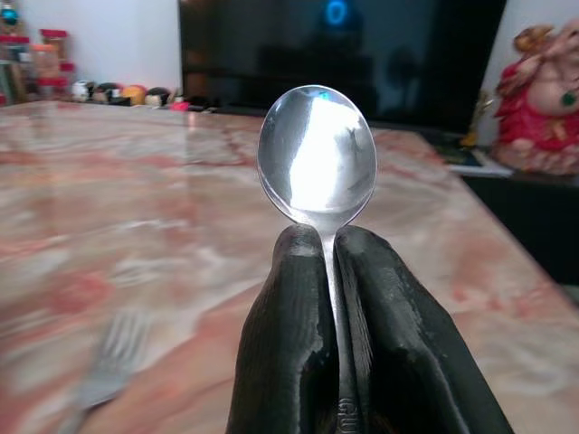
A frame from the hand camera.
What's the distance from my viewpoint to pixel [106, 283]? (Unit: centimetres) about 26.3 cm
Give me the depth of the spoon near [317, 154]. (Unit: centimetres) about 12.4 cm
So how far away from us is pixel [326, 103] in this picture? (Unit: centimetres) about 12.9 cm
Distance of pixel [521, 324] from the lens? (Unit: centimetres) about 25.3 cm
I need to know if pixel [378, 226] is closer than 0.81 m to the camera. yes
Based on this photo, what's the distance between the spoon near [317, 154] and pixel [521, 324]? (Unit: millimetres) about 221 mm
